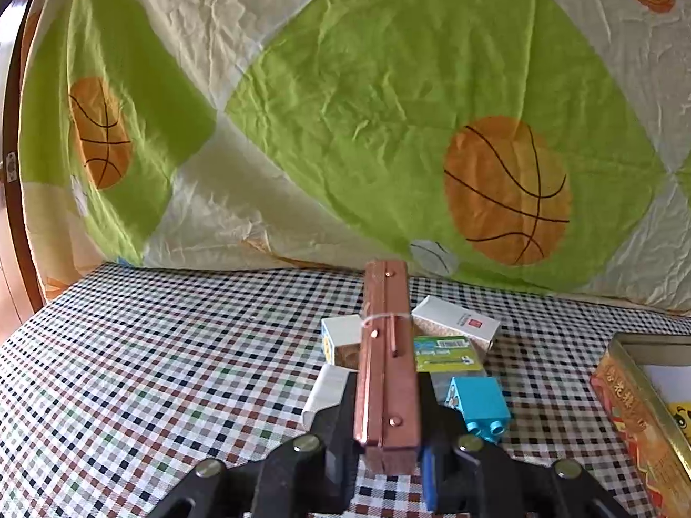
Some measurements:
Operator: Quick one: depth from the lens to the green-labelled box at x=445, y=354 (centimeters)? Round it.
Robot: It's 24 centimeters away.
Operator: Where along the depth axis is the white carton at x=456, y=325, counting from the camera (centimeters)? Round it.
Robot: That's 27 centimeters.
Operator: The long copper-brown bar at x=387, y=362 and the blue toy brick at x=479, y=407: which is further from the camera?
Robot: It's the blue toy brick.
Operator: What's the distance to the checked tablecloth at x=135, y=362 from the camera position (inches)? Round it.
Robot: 8 inches from the camera.
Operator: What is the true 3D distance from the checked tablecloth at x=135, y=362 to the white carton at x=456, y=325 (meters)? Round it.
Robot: About 0.29 meters apart.
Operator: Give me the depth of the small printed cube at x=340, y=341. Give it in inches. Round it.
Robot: 9 inches or so.
